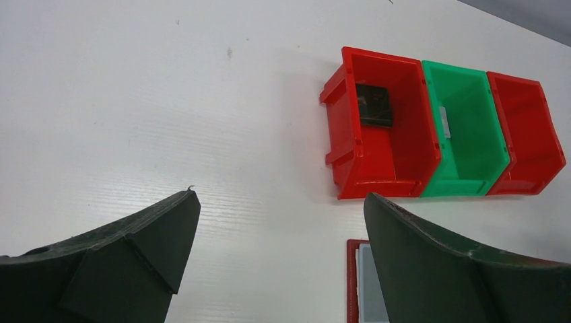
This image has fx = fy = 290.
**Question:** which one is more distant the point at (65, 61) or the dark card at (374, 105)
A) the point at (65, 61)
B) the dark card at (374, 105)
**Answer:** B

**Question:** Which sits closer to the camera, the point at (178, 269) or the point at (479, 43), in this frame?
A) the point at (479, 43)
B) the point at (178, 269)
**Answer:** B

**Question:** Depth estimate for the point at (264, 295), please.
A) 32.0 cm
B) 55.9 cm
**Answer:** A

**Question:** How far into the scene is the point at (156, 190), counting from the camera?
A) 115.9 cm
B) 223.1 cm
C) 60.2 cm
D) 31.3 cm
**Answer:** D

**Question:** Where along the depth axis is the point at (390, 71), counting from the camera?
A) 39.4 cm
B) 118.3 cm
C) 68.3 cm
**Answer:** A

**Question:** What's the distance from my viewpoint to the point at (288, 235)?
A) 72.8 cm
B) 34.7 cm
**Answer:** B

**Question:** The point at (178, 269) is how far from the dark card at (374, 105)?
A) 67.9 cm
B) 36.1 cm
**Answer:** B

